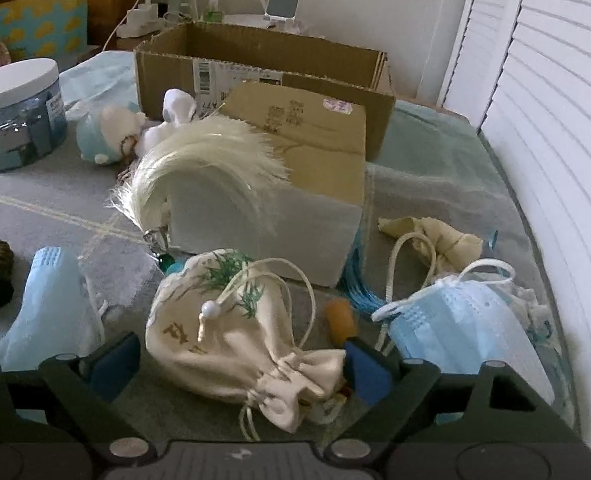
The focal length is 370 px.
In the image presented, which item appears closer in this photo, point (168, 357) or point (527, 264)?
point (168, 357)

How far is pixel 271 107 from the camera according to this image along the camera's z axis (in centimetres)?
22.7

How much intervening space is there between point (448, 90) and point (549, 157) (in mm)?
659

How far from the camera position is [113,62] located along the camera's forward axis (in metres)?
0.448

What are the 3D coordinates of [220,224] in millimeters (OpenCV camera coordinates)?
(-37, -8, 187)

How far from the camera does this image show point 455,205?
27.9cm

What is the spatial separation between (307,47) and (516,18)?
305mm

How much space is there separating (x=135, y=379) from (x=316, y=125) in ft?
0.550

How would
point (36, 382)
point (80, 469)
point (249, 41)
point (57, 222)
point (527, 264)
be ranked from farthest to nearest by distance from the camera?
point (249, 41) > point (527, 264) > point (57, 222) > point (36, 382) > point (80, 469)

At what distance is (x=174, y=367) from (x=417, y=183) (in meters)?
0.245

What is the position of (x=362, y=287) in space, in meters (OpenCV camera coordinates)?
(0.036, 0.025, 0.200)

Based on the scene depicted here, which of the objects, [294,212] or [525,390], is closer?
[525,390]

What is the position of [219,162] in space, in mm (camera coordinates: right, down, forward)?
(-33, -34, 163)

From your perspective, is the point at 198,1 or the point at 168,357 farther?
the point at 198,1

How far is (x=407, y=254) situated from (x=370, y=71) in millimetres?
241

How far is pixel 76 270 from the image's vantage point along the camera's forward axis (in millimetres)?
143

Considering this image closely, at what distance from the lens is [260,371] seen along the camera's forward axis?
5.34 inches

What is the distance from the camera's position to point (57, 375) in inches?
2.78

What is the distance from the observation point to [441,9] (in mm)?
783

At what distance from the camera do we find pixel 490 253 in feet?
0.801

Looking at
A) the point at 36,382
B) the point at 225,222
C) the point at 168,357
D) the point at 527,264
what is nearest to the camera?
the point at 36,382

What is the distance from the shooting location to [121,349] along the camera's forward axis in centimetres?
11.2

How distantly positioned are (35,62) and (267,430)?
1.141 feet
